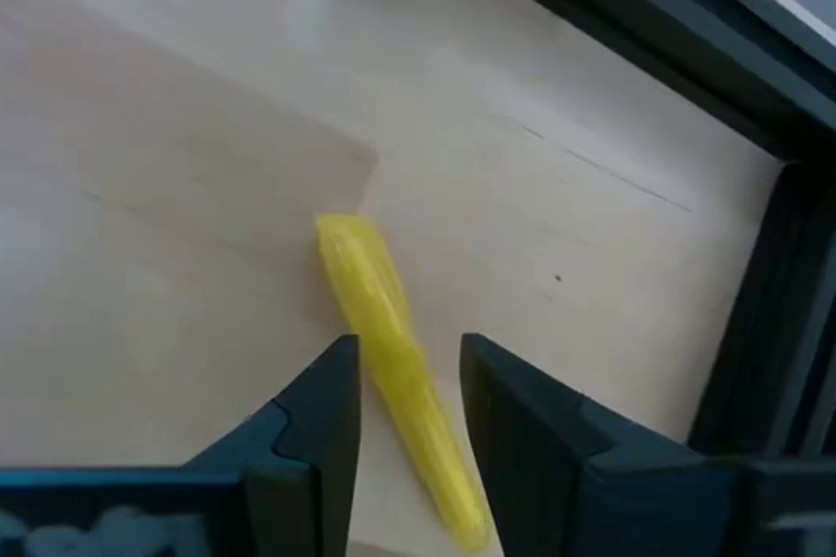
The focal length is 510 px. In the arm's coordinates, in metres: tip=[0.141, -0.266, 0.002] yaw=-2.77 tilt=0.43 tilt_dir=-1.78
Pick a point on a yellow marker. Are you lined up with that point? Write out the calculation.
Yellow marker: at (363, 276)
Spot straight below the gripper: (395, 347)
Offset right in the picture ≈ -0.009 m
Offset up in the picture ≈ 0.018 m
Picture right, in the arm's axes = (cos(yaw), sin(yaw)) = (cos(-2.77), sin(-2.77)) = (-0.932, -0.363)
Picture up, in the arm's axes = (-sin(yaw), cos(yaw)) = (0.363, -0.932)
Move = offset right × picture right + offset up × picture up = -0.009 × (-0.932, -0.363) + 0.018 × (0.363, -0.932) = (0.015, -0.014) m
New position = tip + move = (0.141, -0.266) + (0.015, -0.014) = (0.156, -0.280) m
Distance to move = √(0.015² + (-0.014)²) = 0.021 m
Lined up (within 0.02 m)? 0.021 ≥ 0.02, so no
